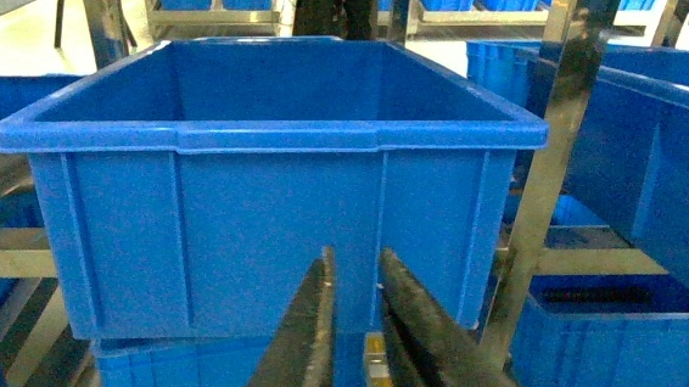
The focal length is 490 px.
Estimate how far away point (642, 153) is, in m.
0.478
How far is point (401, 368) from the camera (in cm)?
8.4
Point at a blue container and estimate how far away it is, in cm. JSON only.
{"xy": [276, 195], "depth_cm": 31.6}
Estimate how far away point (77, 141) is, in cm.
28.9
